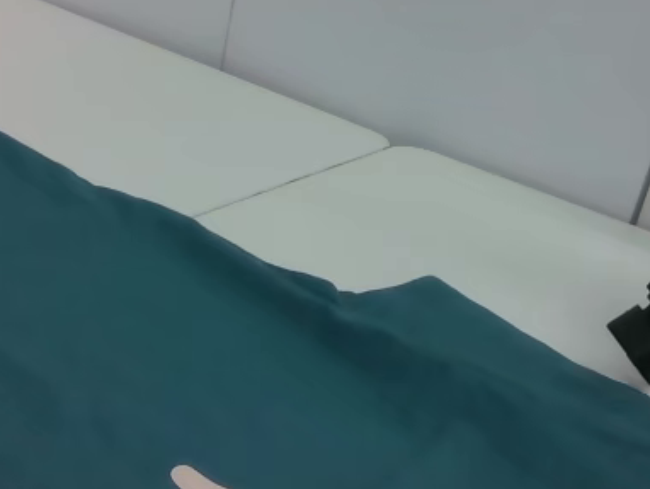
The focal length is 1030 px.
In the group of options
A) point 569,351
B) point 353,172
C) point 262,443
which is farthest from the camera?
point 353,172

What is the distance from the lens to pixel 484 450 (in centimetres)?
44.4

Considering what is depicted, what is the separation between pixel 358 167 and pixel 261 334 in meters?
0.30

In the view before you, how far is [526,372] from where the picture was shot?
0.52m

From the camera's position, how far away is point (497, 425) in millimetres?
461

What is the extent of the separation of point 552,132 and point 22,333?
48.9 centimetres

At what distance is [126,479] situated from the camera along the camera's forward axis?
37.3 cm

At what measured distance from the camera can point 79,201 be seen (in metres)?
0.58

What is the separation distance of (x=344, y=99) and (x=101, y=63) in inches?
8.29

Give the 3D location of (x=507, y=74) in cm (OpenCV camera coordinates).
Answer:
(14.2, -13.3, 81.4)

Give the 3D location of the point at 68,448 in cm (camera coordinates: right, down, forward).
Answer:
(-9.5, 7.5, 38.2)

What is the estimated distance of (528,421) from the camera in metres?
0.47

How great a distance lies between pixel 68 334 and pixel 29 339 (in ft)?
0.06

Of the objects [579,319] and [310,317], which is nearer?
[310,317]

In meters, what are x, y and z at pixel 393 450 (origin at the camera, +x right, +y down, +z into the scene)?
(0.028, 0.084, 0.430)

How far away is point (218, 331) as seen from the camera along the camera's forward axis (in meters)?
0.49

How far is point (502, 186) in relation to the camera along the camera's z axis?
0.81 meters

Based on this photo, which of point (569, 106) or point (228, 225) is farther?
point (569, 106)

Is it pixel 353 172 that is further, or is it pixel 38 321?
pixel 353 172

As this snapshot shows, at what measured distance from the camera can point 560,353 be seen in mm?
542

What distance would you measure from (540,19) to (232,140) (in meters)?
0.25

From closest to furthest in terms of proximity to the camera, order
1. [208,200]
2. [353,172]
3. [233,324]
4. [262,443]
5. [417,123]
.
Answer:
[262,443] → [233,324] → [208,200] → [353,172] → [417,123]

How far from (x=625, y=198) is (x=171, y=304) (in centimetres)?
42.2
